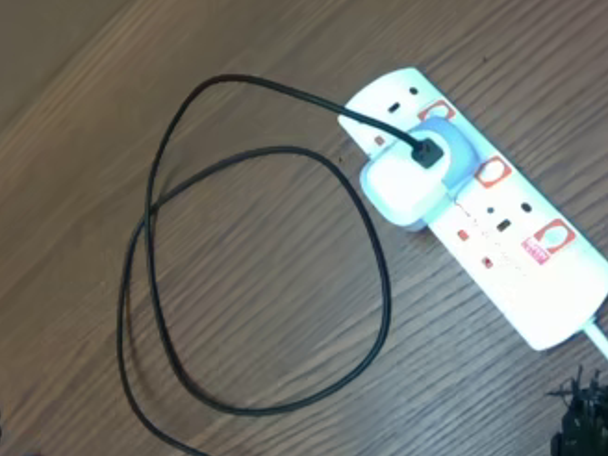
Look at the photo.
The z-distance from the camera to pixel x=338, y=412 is 0.421 meters.
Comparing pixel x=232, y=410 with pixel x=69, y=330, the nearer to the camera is pixel x=232, y=410.
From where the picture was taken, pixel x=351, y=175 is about 0.450 meters away.
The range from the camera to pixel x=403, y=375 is 0.410 meters.
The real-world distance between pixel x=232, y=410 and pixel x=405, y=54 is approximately 0.295 meters.
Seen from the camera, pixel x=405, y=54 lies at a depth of 0.451 meters.
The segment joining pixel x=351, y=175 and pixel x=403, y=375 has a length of 0.146 meters.
